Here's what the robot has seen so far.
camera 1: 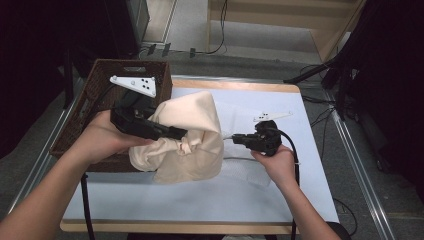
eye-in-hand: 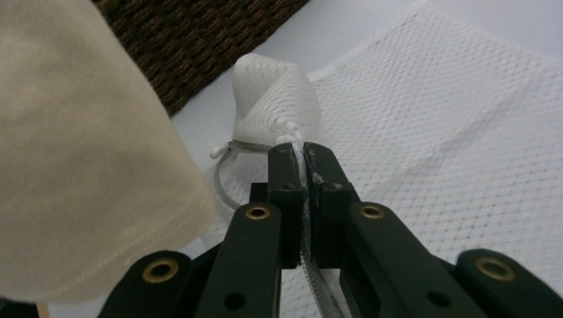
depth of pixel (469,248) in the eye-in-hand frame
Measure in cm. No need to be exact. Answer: 17 cm.
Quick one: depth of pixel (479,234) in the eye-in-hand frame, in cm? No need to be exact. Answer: 18 cm.
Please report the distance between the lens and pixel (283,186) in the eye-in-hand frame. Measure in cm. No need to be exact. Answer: 8 cm.
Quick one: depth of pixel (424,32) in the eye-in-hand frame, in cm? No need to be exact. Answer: 27 cm.
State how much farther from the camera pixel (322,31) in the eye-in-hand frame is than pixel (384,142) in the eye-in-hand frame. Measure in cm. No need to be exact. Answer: 9 cm.
